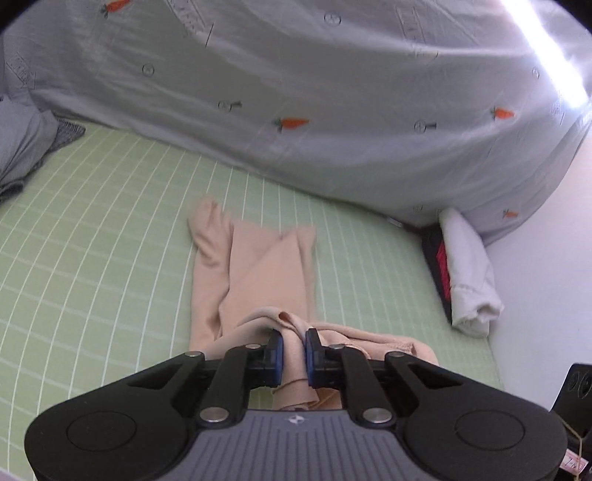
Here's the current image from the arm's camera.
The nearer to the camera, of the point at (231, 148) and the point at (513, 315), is the point at (231, 148).
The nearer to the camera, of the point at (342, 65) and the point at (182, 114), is the point at (342, 65).
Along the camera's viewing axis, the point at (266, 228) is 49 centimetres out.
